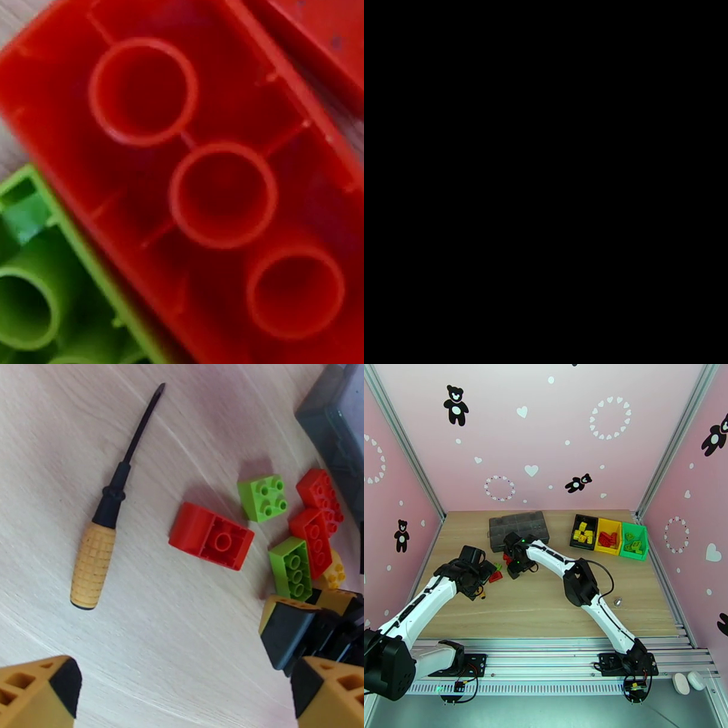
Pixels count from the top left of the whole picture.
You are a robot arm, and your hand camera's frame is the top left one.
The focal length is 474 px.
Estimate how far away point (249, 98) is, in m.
0.06
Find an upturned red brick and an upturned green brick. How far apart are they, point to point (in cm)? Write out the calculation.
Upturned red brick: pixel (208, 180), depth ≈ 6.1 cm
Upturned green brick: pixel (85, 359), depth ≈ 6.4 cm
Difference across the image ≈ 3.0 cm
Depth difference = 6.4 - 6.1 = 0.3 cm
Total distance = √(difference across the image² + depth difference²) = √(3.0² + 0.3²) = 3.0 cm
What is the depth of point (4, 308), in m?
0.07
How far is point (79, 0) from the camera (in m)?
0.05
